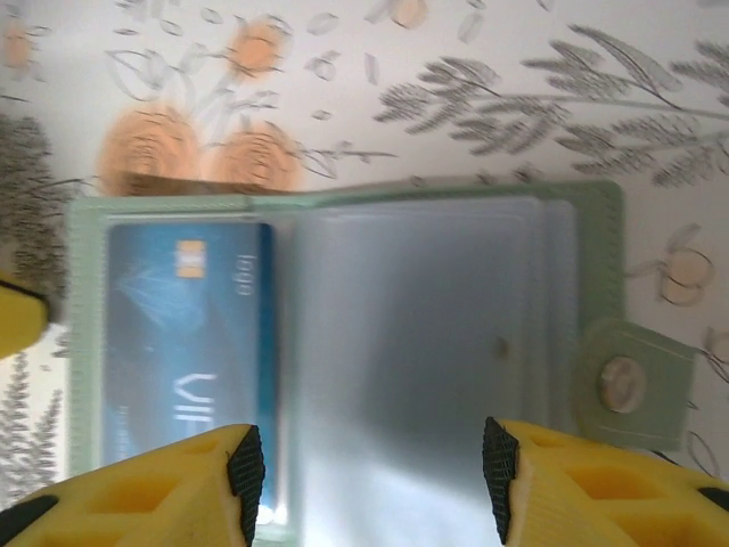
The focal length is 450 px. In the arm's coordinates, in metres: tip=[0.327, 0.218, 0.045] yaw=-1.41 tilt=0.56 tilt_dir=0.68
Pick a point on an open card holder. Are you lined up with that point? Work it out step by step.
Open card holder: at (343, 353)
Going straight down, the gripper lands at: (398, 415)
Gap right in the picture ≈ -0.016 m
Gap up in the picture ≈ 0.016 m
Picture right, in the arm's axes = (cos(yaw), sin(yaw)) = (cos(-1.41), sin(-1.41)) = (0.160, -0.987)
Picture up, in the arm's axes = (-sin(yaw), cos(yaw)) = (0.987, 0.160)
Move = gap right * picture right + gap up * picture up = -0.016 * (0.160, -0.987) + 0.016 * (0.987, 0.160) = (0.013, 0.018) m
New position = tip + move = (0.327, 0.218) + (0.013, 0.018) = (0.340, 0.236) m
Length of the move = sqrt(0.013^2 + 0.018^2) = 0.022 m
Lined up (within 0.02 m)? 0.022 >= 0.02, so no
